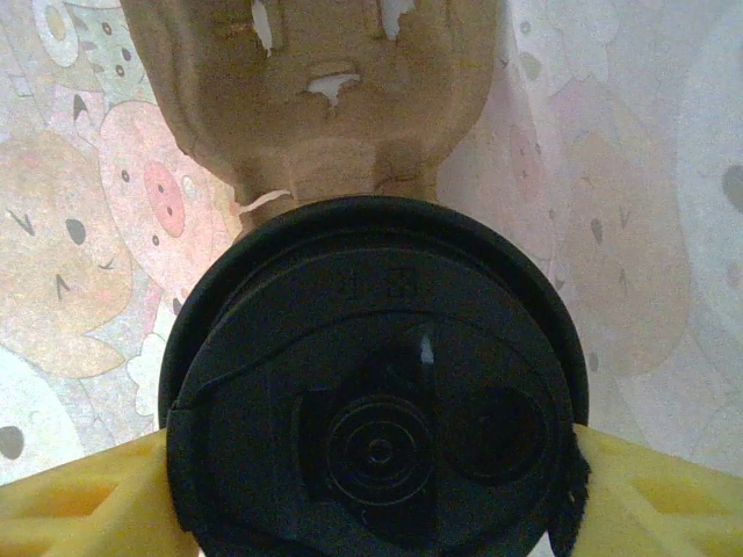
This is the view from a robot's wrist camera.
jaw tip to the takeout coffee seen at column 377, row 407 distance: 1in
